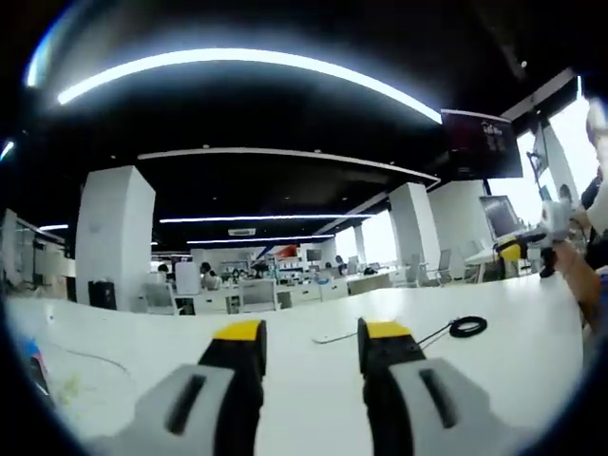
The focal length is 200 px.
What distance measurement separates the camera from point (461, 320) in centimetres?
34.2

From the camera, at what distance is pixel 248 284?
7.189 ft

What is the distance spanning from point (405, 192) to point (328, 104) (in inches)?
128.34

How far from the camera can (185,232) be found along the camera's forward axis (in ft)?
16.82

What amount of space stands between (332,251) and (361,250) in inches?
35.32

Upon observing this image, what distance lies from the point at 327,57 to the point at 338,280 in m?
2.88

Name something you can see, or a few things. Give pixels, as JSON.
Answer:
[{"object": "white desk", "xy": [513, 361]}, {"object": "black cable", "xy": [466, 327]}]

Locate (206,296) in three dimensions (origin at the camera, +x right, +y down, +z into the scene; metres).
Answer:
(-1.224, 0.839, 2.092)

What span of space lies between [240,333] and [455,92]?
3335 millimetres

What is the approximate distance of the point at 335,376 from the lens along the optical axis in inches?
11.09

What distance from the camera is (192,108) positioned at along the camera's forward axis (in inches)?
69.43

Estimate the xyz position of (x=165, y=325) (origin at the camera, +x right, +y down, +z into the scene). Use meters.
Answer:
(-0.616, 0.424, 0.626)

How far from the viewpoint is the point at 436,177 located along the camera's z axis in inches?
176.13

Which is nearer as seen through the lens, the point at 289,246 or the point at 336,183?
the point at 336,183

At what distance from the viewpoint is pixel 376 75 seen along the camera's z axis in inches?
66.26

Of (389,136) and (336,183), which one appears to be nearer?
(389,136)

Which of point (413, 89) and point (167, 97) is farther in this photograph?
point (413, 89)

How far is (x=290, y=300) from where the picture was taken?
240.1cm
